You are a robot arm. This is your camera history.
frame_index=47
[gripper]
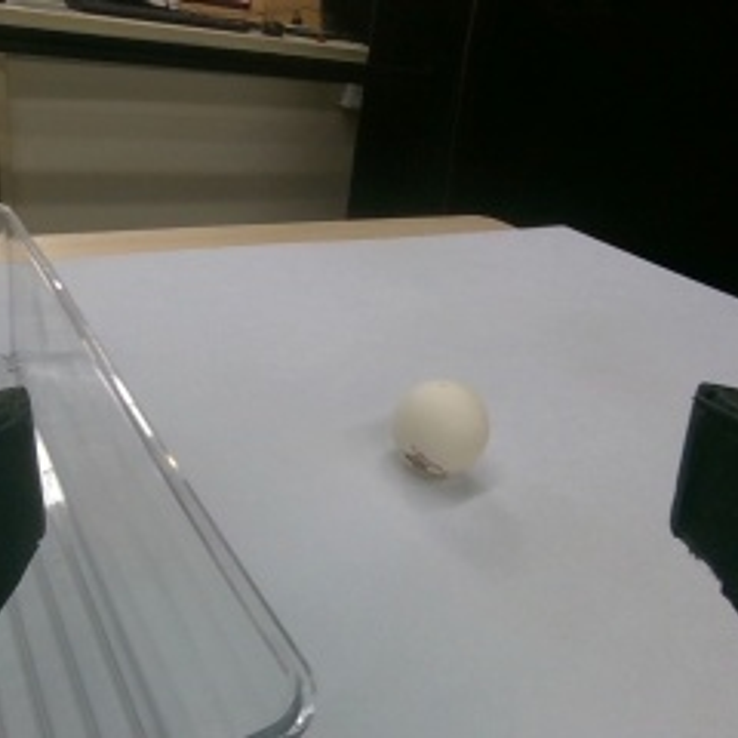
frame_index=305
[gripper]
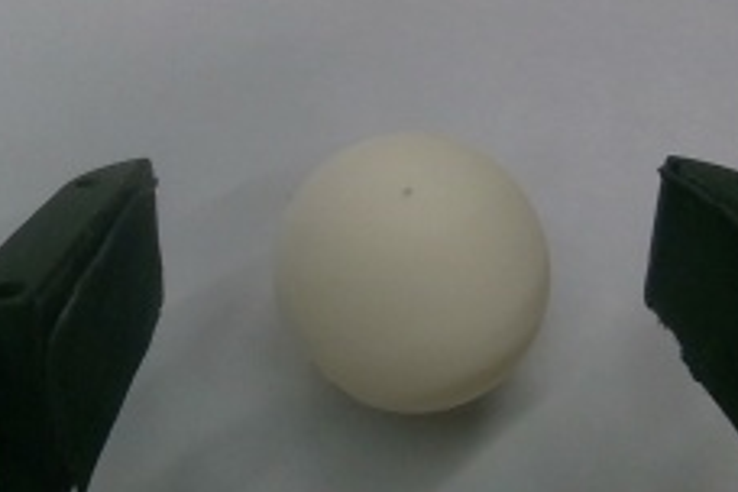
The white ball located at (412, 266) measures 35 mm across.
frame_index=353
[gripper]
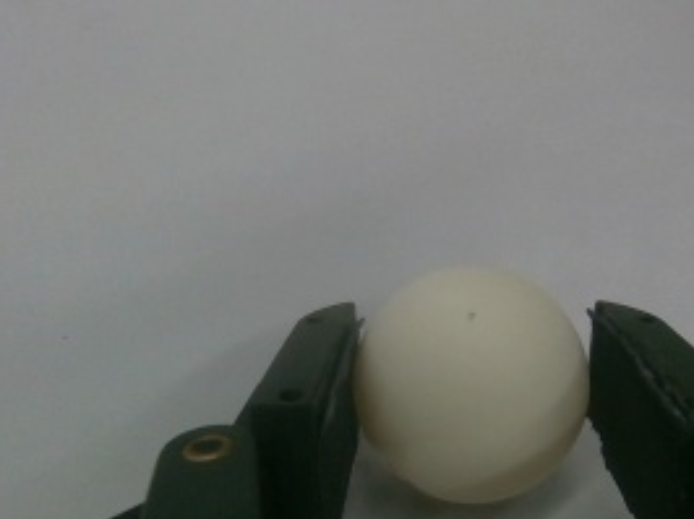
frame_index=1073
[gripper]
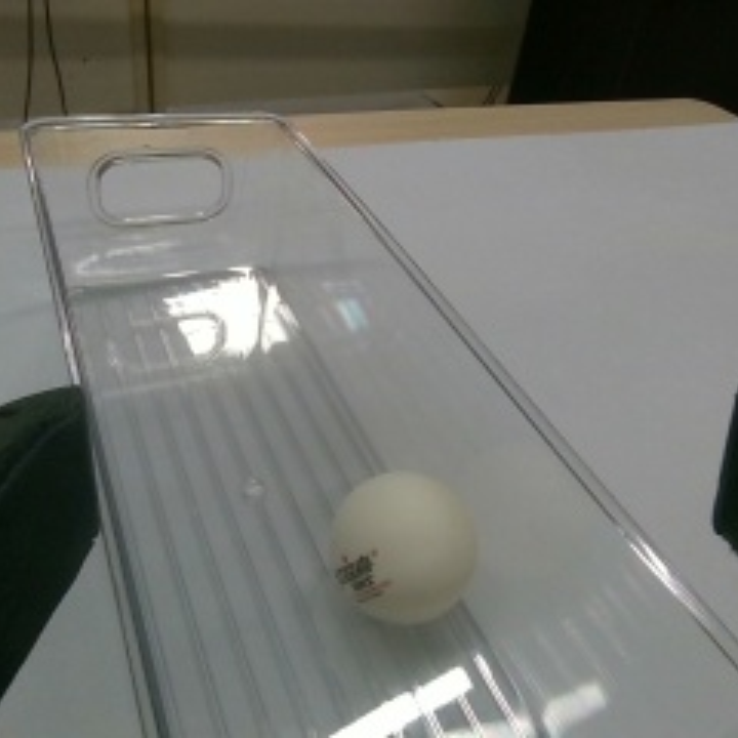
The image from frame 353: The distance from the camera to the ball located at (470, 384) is 67 mm.
